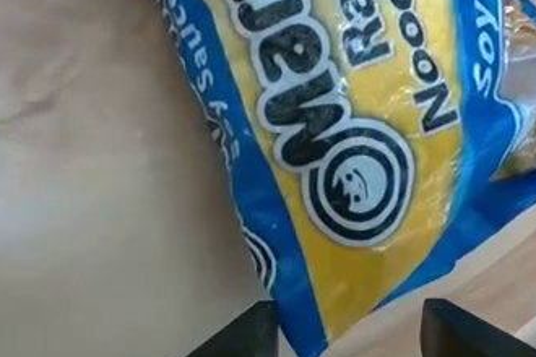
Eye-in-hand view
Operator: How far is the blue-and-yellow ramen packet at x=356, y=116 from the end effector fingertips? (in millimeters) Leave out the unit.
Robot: 42
